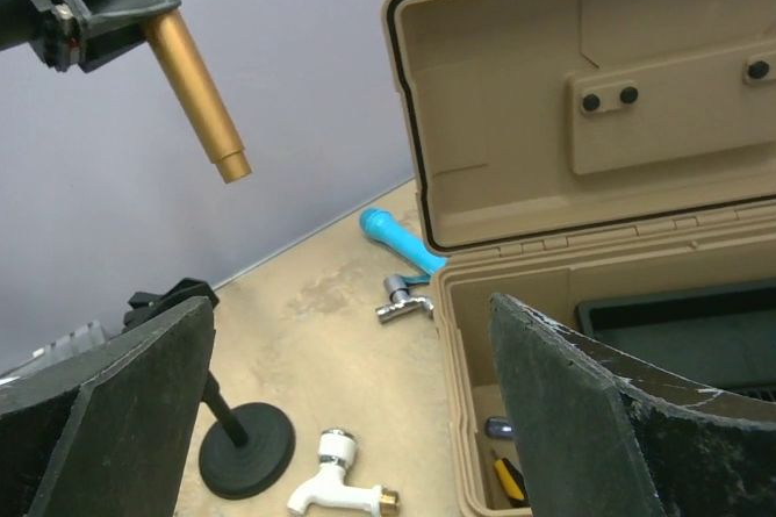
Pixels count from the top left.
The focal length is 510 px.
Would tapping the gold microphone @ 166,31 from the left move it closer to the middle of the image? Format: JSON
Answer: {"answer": "yes"}
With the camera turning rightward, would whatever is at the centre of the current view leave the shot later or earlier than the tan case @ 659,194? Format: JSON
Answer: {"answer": "earlier"}
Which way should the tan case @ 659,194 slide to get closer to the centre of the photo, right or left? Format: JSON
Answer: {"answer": "left"}
